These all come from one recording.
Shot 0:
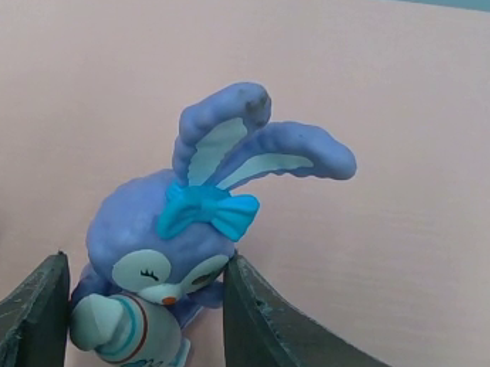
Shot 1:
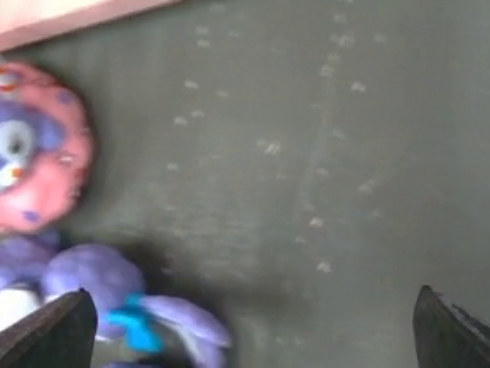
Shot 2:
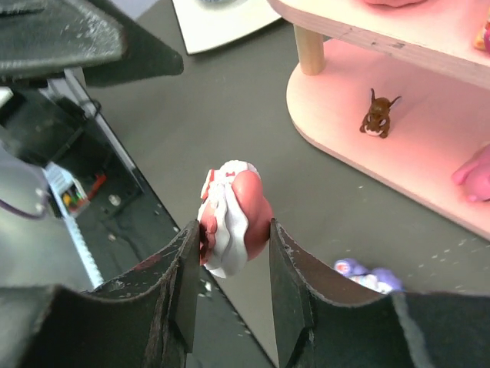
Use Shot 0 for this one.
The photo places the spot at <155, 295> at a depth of 12.7 centimeters.
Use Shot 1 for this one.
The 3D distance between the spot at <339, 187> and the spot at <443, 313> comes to 8.4 centimeters.
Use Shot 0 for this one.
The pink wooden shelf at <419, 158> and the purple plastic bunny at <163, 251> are 12.2 centimeters apart.
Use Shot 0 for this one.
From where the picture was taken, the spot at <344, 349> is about 9.0 centimeters away.
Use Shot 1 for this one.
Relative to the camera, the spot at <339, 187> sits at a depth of 20.6 centimeters.
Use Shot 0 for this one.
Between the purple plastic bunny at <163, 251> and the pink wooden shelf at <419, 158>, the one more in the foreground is the purple plastic bunny.
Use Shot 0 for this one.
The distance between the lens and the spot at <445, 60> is 23.4 centimeters.
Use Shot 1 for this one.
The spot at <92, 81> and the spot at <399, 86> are 11.1 centimeters apart.
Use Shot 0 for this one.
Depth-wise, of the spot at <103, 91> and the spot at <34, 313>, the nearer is the spot at <34, 313>.
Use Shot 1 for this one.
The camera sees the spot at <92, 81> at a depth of 24.3 centimeters.
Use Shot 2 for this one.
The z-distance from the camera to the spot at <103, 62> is 13.0 centimeters.
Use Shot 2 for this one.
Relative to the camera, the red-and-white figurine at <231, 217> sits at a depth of 13.4 centimeters.
